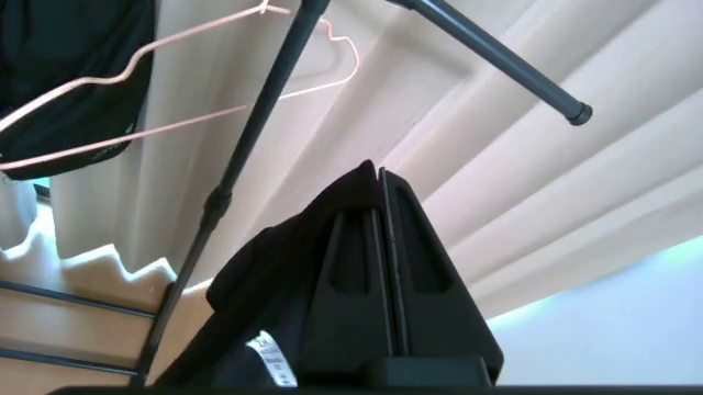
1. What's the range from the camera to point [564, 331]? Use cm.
103.5 centimetres
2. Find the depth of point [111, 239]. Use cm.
111.9 centimetres
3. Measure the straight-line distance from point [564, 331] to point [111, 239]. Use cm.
140.2 centimetres
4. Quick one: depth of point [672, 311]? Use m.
0.844 metres
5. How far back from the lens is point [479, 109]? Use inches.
25.1 inches
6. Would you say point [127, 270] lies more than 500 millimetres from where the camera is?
Yes
